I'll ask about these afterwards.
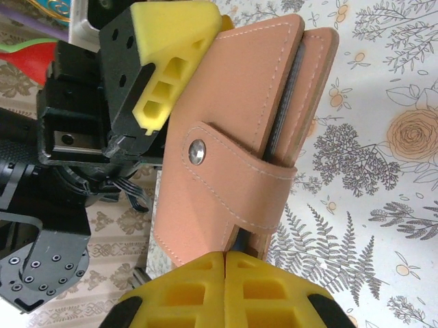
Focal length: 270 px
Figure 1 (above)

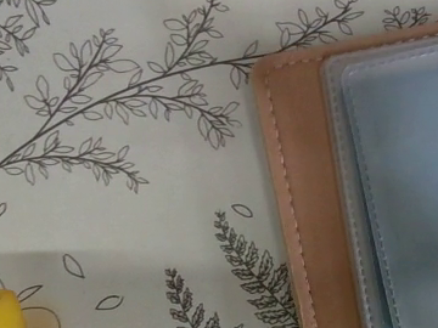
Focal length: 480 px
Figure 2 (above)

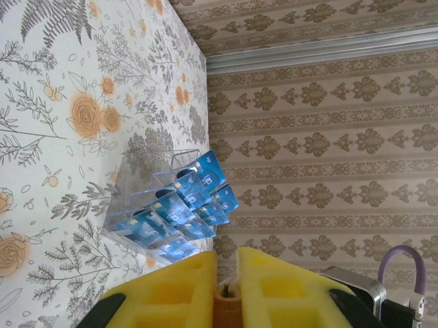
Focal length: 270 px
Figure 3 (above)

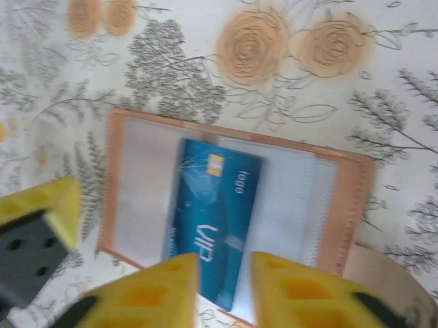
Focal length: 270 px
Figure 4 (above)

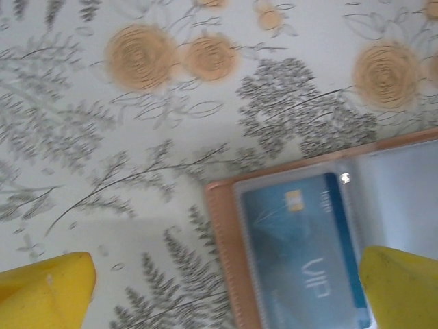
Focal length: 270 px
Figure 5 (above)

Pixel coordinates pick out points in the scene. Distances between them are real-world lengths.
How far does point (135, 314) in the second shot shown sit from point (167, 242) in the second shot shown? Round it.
2 centimetres
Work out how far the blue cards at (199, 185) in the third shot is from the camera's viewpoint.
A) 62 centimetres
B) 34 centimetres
B) 34 centimetres
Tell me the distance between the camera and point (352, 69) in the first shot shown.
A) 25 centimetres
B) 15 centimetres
A) 25 centimetres
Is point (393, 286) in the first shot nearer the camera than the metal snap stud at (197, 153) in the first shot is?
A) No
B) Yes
A) No
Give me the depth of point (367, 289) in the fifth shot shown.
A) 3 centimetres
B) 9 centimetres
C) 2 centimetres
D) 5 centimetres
B) 9 centimetres
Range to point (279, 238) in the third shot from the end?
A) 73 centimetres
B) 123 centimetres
A) 73 centimetres
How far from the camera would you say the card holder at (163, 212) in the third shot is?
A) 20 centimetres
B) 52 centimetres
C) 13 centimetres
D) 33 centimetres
D) 33 centimetres
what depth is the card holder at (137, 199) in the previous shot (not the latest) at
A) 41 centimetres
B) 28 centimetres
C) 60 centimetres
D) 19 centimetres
D) 19 centimetres
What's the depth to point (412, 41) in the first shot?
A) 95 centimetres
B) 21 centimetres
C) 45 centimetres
B) 21 centimetres
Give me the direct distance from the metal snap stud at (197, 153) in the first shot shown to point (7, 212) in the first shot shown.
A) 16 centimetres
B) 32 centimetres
A) 16 centimetres
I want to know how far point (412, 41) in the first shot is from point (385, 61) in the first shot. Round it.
2 centimetres
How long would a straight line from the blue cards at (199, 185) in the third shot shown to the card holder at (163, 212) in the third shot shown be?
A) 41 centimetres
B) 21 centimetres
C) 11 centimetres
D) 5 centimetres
D) 5 centimetres
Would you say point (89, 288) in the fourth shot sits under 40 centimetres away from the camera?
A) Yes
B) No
A) Yes
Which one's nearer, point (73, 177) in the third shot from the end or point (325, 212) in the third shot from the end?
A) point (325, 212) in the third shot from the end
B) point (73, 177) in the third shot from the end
B) point (73, 177) in the third shot from the end
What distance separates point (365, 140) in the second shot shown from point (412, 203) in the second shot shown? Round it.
2 centimetres
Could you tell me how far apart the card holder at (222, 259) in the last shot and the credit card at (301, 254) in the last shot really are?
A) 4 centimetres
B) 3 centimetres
A) 4 centimetres
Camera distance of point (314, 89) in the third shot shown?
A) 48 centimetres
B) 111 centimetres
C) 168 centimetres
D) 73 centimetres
D) 73 centimetres
